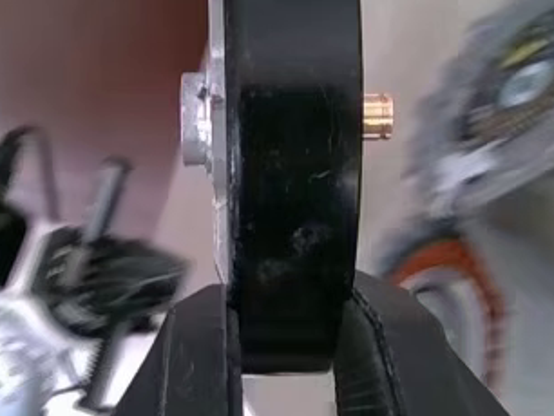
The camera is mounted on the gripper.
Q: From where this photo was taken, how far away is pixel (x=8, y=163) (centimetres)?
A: 33.5
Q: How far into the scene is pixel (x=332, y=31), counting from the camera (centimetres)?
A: 8.2
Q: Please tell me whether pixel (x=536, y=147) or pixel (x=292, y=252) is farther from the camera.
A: pixel (x=536, y=147)
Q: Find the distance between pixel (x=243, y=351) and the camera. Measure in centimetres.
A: 9.1
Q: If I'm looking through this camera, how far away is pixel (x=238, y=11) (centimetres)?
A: 8.1
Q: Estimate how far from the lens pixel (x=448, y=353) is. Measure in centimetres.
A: 7.6
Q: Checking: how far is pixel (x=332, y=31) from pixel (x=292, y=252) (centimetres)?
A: 2.5
